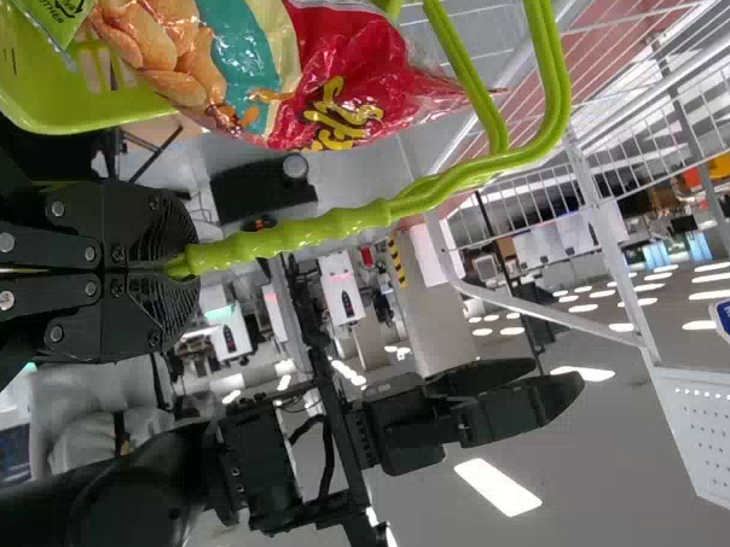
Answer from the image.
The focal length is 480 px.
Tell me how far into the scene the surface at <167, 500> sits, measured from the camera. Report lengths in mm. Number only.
303
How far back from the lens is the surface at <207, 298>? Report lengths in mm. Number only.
5796
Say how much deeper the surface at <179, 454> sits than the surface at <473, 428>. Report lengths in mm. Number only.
51
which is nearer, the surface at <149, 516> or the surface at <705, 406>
surface at <149, 516>
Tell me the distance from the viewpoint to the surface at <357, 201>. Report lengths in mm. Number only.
4183
